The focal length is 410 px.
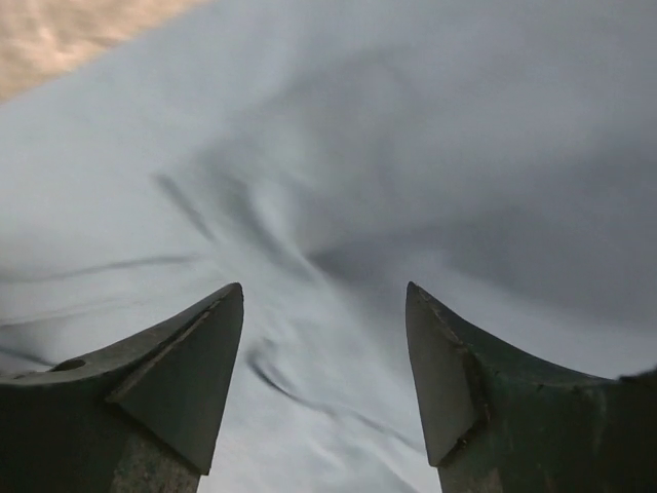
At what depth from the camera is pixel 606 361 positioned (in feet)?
0.551

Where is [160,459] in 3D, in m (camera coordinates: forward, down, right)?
(0.082, 0.044, -0.036)

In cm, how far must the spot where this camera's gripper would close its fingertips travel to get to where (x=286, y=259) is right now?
5.7

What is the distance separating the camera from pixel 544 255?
6.40 inches

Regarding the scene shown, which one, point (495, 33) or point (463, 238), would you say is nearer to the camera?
point (495, 33)

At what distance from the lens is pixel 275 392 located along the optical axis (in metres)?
0.233

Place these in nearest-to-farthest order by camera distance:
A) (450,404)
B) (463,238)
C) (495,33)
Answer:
(450,404)
(495,33)
(463,238)

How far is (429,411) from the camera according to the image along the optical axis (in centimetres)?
10.9

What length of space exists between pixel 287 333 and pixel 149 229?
0.097 meters

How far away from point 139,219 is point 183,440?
0.533 ft

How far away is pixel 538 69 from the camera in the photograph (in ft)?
0.471

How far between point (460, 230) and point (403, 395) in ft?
0.302

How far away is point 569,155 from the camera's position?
0.149 metres

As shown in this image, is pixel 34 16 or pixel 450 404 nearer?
pixel 450 404

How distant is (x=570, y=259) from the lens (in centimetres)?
16.0

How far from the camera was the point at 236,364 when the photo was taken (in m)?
0.236

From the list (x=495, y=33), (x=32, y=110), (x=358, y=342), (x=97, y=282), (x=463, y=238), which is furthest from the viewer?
(x=97, y=282)

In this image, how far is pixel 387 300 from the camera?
0.628 feet

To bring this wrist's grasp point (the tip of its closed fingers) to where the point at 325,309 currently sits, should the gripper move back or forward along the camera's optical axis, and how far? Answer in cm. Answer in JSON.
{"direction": "forward", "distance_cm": 5.5}

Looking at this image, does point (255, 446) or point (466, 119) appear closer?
point (466, 119)

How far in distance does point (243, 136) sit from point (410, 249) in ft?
0.305

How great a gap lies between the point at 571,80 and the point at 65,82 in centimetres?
24.0

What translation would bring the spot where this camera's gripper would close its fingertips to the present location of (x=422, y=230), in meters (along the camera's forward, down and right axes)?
(0.026, -0.024, 0.042)

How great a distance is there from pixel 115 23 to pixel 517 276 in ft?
0.720

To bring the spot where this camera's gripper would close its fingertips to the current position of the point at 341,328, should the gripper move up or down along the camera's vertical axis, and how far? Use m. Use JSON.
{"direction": "down", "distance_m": 0.024}

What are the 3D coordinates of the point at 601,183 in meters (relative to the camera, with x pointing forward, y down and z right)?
(0.149, -0.023, 0.098)

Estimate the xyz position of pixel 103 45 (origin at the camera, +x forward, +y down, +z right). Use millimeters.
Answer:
(197, -98, -116)
